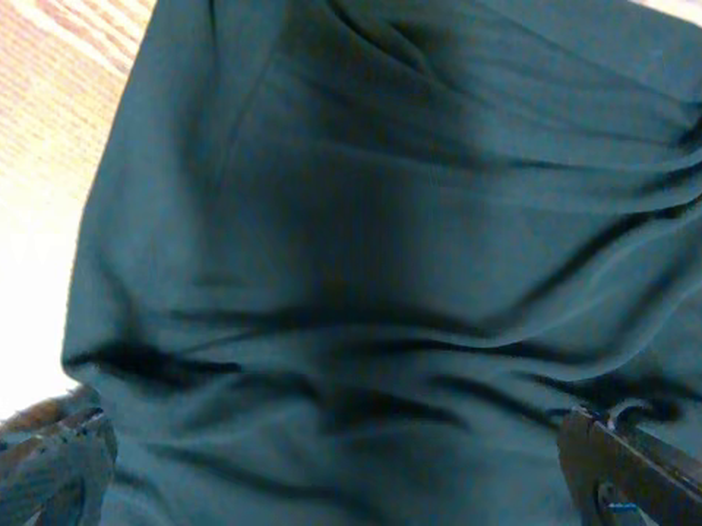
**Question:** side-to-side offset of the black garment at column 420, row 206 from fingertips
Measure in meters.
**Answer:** right 0.047 m

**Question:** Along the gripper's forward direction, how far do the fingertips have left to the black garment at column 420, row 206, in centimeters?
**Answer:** ~18.9 cm

